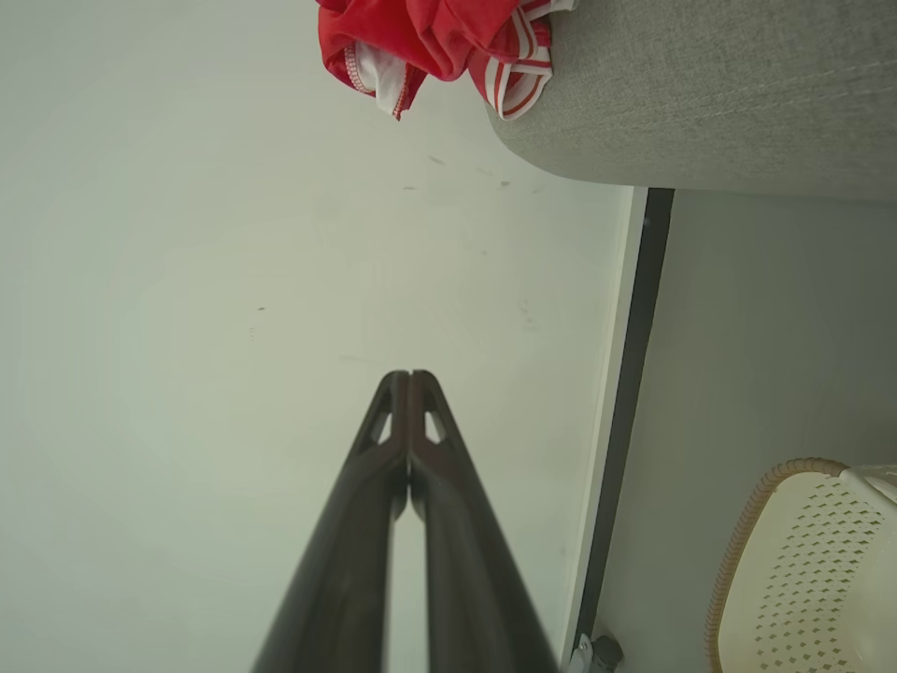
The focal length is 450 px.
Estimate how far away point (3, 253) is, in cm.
54.1
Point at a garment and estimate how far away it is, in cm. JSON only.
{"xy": [391, 40], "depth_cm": 24.0}
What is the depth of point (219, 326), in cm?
62.8
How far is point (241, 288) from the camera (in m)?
0.611
